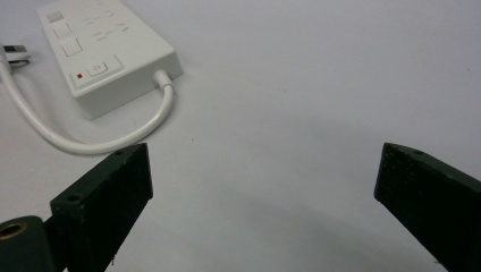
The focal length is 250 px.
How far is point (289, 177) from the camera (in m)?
0.147
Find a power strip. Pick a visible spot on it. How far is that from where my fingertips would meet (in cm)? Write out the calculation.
Where the fingertips would meet: pixel (259, 150), depth ≈ 11.2 cm
Power strip: pixel (110, 51), depth ≈ 21.3 cm
Forward = object depth - fingertip depth = 21.3 - 11.2 = 10.1 cm
Right of the fingertips ≈ -12.1 cm
Down from the fingertips ≈ -8.0 cm
Distance = √(forward² + right² + down²) = √(10.1² + (-12.1)² + (-8.0)²) = 17.7 cm
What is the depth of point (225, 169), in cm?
15.5
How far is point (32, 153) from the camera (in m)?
0.181
